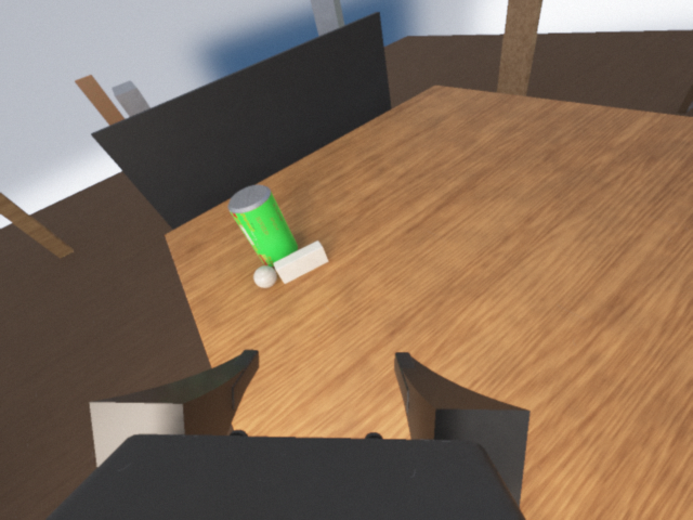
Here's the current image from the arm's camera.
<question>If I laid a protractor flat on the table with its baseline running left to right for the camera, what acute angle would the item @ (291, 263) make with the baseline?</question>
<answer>~26 degrees</answer>
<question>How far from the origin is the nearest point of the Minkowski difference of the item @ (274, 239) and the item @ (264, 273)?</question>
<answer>~1.5 cm</answer>
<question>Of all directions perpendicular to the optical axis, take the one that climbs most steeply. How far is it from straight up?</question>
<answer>~44 degrees</answer>
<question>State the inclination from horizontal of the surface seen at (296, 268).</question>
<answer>~89 degrees</answer>
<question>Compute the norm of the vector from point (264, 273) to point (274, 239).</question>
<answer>~5.3 cm</answer>
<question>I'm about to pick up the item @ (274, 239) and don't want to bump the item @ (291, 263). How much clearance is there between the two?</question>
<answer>~2.0 cm</answer>
